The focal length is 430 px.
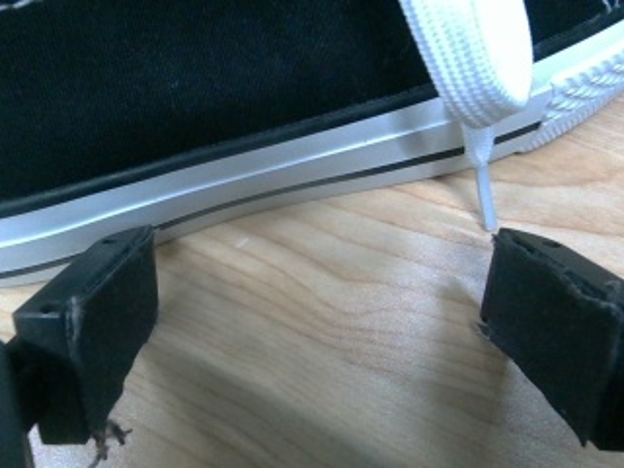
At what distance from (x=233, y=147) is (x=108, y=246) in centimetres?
3.2

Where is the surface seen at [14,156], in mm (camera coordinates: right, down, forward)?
(-53, -14, 71)

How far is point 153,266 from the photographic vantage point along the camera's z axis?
0.271 ft

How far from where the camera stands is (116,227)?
8.4cm

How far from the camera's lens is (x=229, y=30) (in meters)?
0.078

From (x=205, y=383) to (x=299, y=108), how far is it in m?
0.064

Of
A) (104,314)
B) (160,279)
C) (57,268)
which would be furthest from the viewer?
(160,279)

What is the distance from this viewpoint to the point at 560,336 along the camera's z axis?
0.236 ft

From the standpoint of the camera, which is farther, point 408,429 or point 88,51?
point 408,429

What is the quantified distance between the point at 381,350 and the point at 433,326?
0.047 feet

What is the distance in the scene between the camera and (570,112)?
118mm

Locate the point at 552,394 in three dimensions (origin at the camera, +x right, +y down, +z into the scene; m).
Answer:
(0.040, 0.027, 0.074)

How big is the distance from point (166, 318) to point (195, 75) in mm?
57

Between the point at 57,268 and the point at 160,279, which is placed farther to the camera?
the point at 160,279

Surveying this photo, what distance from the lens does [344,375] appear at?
0.319 feet

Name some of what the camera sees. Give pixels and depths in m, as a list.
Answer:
- sneaker [158,108]: 0.077 m

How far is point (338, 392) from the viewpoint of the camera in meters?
0.095

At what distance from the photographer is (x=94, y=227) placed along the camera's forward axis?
0.278 feet
